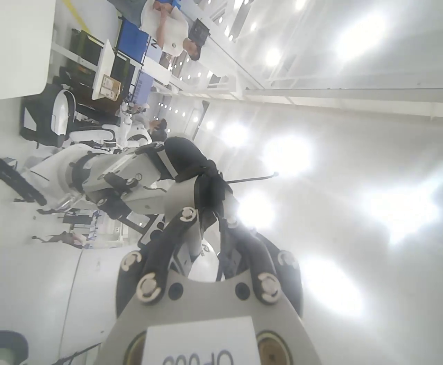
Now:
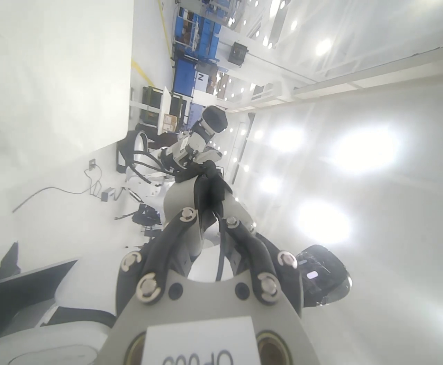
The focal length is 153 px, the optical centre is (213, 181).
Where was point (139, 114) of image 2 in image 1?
[64, 64]
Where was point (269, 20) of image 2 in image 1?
[233, 10]
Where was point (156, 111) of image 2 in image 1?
[92, 68]
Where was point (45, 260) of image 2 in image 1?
out of view
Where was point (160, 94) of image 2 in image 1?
[100, 47]
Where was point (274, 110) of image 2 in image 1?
[227, 105]
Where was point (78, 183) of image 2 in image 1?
out of view
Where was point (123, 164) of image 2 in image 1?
[33, 127]
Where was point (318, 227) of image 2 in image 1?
[249, 215]
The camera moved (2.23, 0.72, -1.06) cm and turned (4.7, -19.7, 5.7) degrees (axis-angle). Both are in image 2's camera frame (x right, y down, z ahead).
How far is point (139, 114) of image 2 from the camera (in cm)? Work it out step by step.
In image 1: (64, 64)
Lens distortion: small
Corrected for the turn = (64, 64) rotated by (-4.7, 19.7, -5.7) degrees = (140, 114)
Parallax in x = 140 - 139 = 1 px, too small to triangulate
Depth ≈ 305.0 cm
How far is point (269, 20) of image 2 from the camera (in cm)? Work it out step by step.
In image 1: (233, 10)
Lens distortion: small
Corrected for the turn = (233, 10) rotated by (-4.7, 19.7, -5.7) degrees = (269, 19)
Parallax in y = 19 - 20 = -1 px, too small to triangulate
Depth ≈ 462.6 cm
